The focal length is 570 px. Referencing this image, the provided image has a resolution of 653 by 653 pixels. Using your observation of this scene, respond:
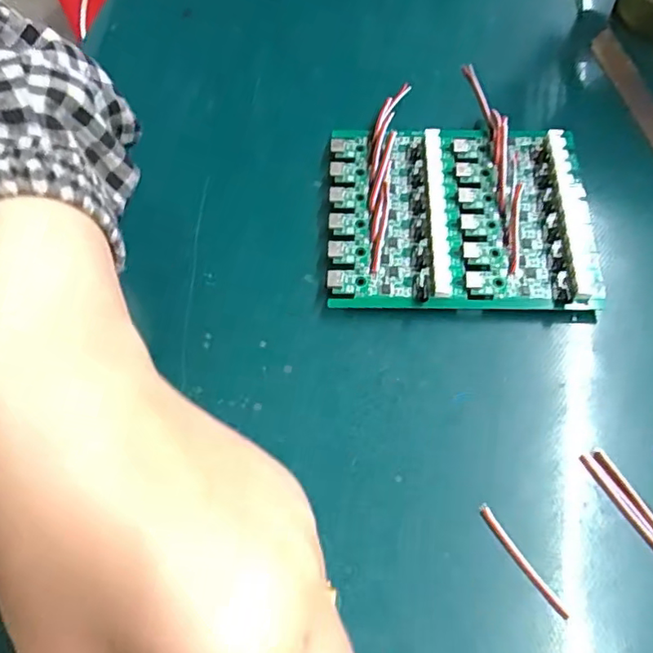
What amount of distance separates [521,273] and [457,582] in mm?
136

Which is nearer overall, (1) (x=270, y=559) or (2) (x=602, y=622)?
(1) (x=270, y=559)

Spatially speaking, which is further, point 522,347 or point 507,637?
point 522,347

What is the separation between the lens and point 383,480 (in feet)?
0.77

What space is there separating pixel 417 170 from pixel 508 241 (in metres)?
0.06

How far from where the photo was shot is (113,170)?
23.5cm

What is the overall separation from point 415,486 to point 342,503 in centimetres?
3.0

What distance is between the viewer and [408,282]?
26.4cm

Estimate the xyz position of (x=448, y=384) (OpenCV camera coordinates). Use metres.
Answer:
(0.053, 0.025, 0.252)

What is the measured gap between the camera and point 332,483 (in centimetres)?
23.6

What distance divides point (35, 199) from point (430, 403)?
17.0 cm

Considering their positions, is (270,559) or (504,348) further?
(504,348)

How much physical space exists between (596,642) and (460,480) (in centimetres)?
7.2

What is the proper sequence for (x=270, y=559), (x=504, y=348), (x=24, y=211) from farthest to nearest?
(x=504, y=348) > (x=24, y=211) > (x=270, y=559)

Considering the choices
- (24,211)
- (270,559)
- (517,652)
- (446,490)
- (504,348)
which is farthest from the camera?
(504,348)

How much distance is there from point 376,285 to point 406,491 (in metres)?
0.09

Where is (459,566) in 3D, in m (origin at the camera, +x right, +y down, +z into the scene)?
(0.051, 0.091, 0.219)

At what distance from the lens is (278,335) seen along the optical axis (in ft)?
0.86

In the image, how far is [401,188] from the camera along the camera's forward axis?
28.5 cm

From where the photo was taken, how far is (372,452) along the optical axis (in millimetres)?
240

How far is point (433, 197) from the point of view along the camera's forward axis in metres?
0.28

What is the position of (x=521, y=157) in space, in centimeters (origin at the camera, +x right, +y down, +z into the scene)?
(9.8, -8.5, 28.9)

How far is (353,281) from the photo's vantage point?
26.5cm
